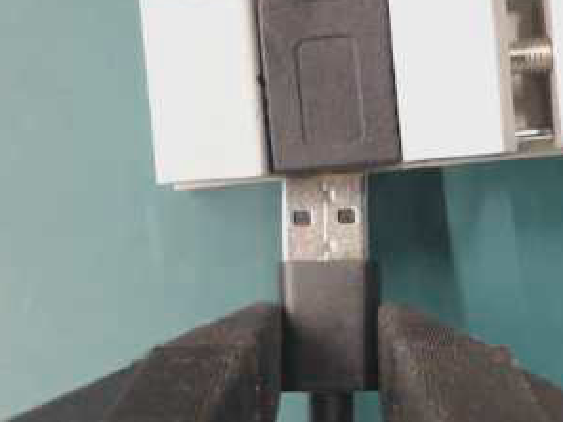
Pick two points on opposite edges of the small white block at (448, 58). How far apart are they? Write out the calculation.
True size ≈ 1.3 cm
Endpoints: (394, 63), (506, 53)
Size in the image = sqrt((506 - 394)^2 + (63 - 53)^2) = 112 px
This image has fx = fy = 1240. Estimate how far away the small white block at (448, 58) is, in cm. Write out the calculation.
Depth = focal length * true size / size in the image = 1240 * 1.3 / 112 = 14.4 cm
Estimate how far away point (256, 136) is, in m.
0.147
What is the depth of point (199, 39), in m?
0.146
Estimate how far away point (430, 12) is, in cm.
14.6
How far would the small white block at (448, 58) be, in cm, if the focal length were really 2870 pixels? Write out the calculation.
Depth = focal length * true size / size in the image = 2870 * 1.3 / 112 = 33.3 cm
